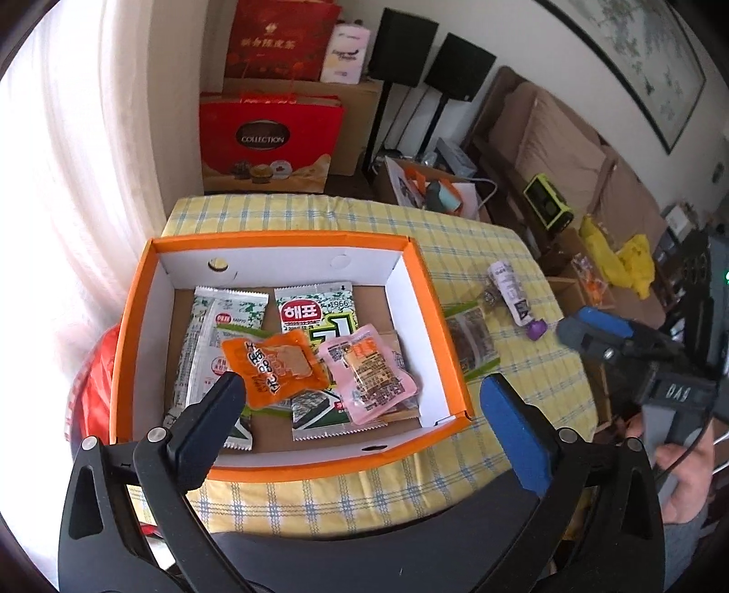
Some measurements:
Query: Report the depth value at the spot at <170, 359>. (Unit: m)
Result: Somewhere near 0.208 metres.
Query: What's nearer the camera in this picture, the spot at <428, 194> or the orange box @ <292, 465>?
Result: The orange box @ <292, 465> is in front.
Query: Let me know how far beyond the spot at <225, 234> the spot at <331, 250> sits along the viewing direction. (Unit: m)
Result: I'd say 0.040 metres.
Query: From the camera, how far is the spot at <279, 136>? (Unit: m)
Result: I'd estimate 0.506 metres.
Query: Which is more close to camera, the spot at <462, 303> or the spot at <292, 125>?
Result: That would be the spot at <462, 303>.
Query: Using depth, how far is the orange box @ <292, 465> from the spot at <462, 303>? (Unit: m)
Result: approx 0.274 metres
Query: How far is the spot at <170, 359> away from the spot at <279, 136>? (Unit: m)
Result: About 0.491 metres, straight-line.
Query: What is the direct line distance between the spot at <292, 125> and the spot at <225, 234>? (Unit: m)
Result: approx 0.408 metres
